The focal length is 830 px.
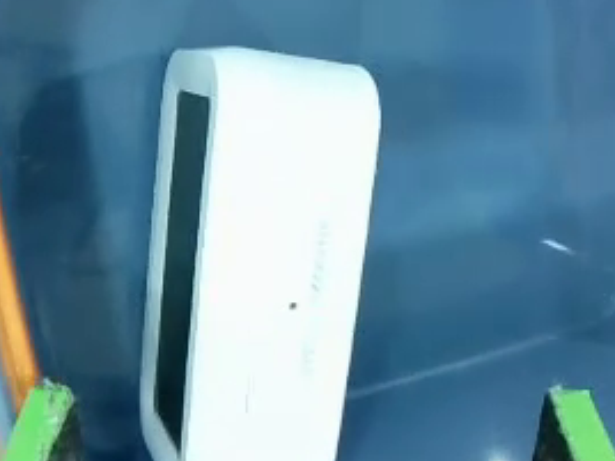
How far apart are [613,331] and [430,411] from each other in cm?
10.1

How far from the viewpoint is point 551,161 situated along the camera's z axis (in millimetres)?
337

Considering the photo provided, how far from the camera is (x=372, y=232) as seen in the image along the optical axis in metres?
0.317

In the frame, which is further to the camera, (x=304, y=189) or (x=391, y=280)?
(x=391, y=280)

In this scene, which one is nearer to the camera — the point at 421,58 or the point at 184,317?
the point at 184,317

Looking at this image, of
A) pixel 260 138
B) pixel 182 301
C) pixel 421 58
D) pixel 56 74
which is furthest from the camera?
pixel 421 58

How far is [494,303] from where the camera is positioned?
0.342 m

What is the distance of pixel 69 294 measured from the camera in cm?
28.4

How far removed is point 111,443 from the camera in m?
0.298

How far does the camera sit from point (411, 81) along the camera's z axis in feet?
1.013

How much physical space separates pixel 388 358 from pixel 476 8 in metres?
0.143

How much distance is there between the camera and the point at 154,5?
0.890 ft

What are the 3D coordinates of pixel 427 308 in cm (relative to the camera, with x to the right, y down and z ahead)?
(4.9, 3.1, 33.2)

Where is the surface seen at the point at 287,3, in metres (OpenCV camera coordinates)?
(-0.007, -0.080, 0.286)

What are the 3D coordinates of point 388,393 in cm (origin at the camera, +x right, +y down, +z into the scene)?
(3.3, 6.5, 32.8)

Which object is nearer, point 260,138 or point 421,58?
point 260,138

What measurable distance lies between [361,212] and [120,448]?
0.455 feet

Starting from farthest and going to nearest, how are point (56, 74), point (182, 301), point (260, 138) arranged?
point (56, 74) → point (182, 301) → point (260, 138)

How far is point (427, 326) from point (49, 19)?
187 millimetres

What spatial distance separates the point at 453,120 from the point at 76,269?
15.2 cm

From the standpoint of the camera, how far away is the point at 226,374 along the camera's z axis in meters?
0.226

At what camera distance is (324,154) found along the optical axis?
22.1 cm

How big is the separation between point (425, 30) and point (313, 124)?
4.25 inches
